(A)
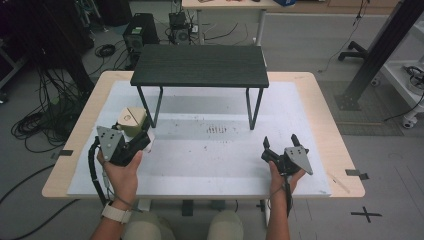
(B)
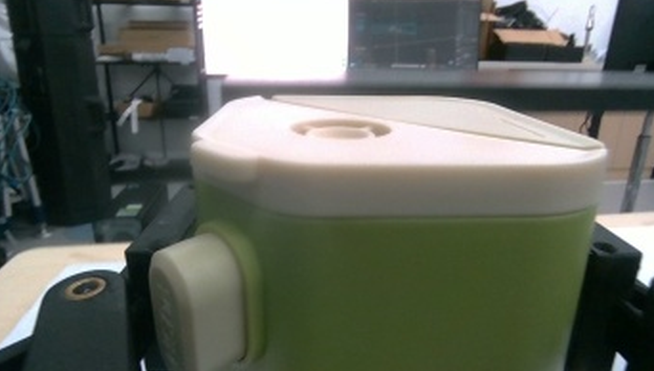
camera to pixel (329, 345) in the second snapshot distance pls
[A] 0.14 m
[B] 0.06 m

B

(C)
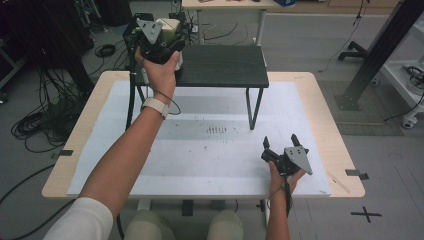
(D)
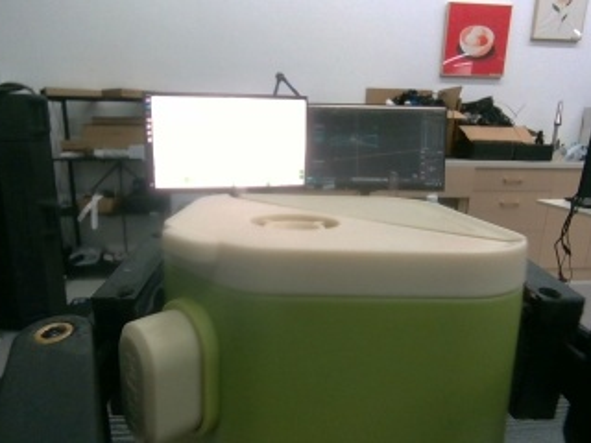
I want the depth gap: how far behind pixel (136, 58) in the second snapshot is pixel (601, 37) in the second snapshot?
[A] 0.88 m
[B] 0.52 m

B

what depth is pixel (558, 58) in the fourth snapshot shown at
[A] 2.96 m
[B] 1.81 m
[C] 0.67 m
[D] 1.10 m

A

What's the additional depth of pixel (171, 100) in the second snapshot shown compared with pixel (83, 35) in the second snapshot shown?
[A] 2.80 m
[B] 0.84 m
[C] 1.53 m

B

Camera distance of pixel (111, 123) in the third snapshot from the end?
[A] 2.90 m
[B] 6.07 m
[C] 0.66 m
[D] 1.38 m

A

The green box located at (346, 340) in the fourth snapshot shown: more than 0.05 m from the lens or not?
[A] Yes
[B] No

A

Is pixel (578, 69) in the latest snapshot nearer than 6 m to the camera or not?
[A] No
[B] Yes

B

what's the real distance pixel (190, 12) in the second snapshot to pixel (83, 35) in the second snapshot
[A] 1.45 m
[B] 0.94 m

B

